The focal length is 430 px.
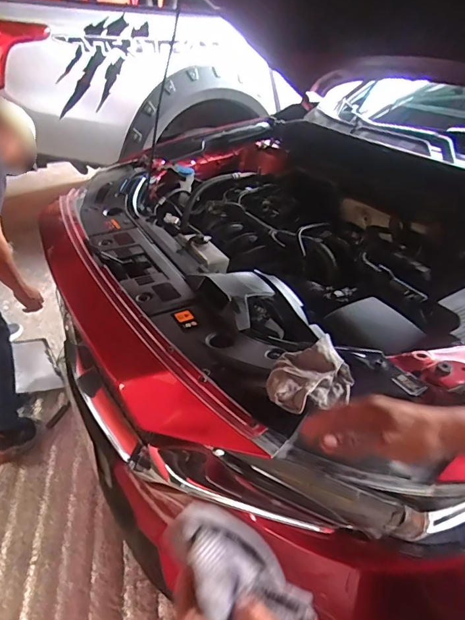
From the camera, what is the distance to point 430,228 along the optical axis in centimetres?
117.1

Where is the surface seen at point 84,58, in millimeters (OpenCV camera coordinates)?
(-721, -1225, 2088)

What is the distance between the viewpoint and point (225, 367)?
2.435ft

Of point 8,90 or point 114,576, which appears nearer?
point 114,576

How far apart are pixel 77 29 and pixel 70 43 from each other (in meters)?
0.07

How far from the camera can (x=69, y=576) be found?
4.204 feet

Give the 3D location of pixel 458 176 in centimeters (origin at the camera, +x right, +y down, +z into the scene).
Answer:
(60.3, -35.7, 114.7)

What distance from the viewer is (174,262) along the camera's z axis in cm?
107.5

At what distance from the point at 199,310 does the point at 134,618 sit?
3.165 feet

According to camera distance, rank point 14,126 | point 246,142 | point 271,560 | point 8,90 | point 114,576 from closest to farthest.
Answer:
point 271,560
point 114,576
point 14,126
point 246,142
point 8,90

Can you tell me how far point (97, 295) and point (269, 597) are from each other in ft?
2.06

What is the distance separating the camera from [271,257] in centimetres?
120.3

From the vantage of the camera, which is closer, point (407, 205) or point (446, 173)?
point (446, 173)

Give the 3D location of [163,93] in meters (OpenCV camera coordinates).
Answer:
(-0.369, -1.158, 2.291)

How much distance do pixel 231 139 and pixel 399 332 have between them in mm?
1144

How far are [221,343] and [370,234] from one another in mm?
720

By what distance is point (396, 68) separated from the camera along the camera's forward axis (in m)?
1.45

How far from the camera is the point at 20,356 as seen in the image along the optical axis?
6.450ft

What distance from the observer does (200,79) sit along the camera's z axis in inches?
93.68

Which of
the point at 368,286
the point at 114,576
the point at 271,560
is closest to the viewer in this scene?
the point at 271,560

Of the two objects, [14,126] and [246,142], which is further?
[246,142]

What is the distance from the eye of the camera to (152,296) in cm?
92.8

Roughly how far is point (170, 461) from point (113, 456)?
1.130ft
